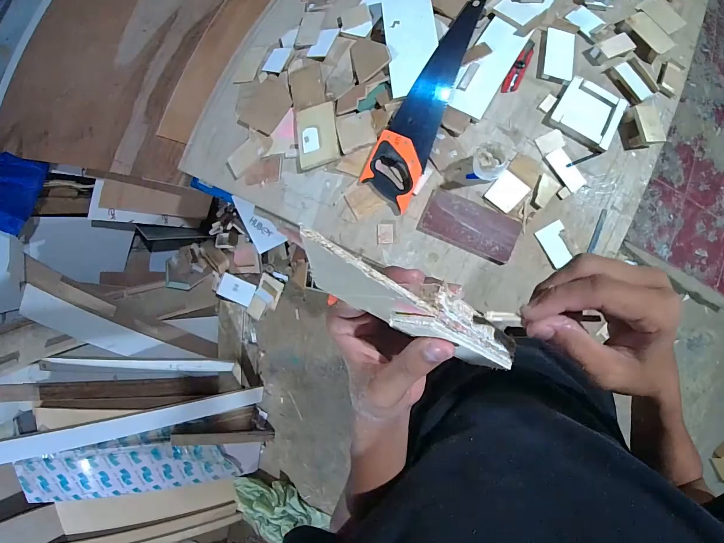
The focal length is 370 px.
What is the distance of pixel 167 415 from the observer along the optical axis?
1.36 metres

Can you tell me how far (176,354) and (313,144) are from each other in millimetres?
1246

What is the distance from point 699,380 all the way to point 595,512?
169.3 cm

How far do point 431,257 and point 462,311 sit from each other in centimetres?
57.0

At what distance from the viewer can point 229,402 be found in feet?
5.25

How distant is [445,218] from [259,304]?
1.22 metres

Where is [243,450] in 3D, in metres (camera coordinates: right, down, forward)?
(-0.685, 0.901, 1.712)

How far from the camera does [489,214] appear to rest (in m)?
0.70

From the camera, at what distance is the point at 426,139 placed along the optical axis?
0.71 m

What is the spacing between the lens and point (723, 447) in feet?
3.31

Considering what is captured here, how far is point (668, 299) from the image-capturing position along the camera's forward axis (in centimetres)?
15.1

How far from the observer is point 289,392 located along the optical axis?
5.626 ft

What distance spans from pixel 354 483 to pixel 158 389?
1412mm

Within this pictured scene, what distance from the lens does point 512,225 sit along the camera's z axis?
0.69 m

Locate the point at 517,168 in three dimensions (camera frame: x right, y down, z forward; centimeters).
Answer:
(31.5, -22.7, 70.1)

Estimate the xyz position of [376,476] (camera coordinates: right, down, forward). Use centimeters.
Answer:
(0.5, 19.7, 31.6)

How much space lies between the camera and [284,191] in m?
0.85

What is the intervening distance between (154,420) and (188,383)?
11.62 inches
